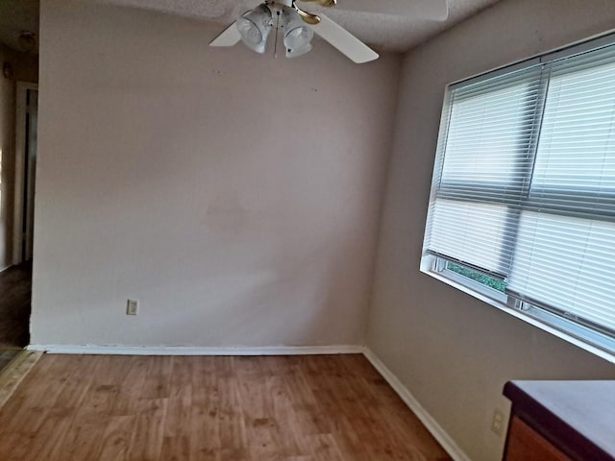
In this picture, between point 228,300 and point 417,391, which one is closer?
point 417,391

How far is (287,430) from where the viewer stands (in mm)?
2260

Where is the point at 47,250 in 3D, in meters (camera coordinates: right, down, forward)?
(-1.80, 0.14, 2.82)

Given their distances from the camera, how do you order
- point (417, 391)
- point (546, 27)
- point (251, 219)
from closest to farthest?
point (546, 27) < point (417, 391) < point (251, 219)

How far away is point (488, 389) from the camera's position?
199cm

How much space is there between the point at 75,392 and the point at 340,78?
2745 mm

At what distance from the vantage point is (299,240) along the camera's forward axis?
10.4ft

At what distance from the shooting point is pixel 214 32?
9.31 feet

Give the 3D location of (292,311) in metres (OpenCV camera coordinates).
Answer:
(-0.12, 0.64, 3.23)

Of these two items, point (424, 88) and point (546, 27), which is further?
point (424, 88)

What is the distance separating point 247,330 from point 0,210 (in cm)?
327

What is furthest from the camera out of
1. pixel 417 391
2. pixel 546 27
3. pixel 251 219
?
pixel 251 219

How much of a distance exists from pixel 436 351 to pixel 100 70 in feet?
9.26

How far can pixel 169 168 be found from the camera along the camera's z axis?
2.89 m

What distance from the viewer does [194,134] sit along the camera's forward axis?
2.89 m

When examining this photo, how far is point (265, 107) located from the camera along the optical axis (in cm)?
298

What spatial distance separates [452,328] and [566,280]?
0.77m

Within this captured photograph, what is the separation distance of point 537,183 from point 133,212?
2497 millimetres

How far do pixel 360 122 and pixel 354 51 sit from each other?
1.32 metres

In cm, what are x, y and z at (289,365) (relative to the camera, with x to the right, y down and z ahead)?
(-13, 102, 306)

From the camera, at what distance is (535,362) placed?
1726 millimetres

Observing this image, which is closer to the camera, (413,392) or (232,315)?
(413,392)

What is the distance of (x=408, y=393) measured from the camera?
2.67 m
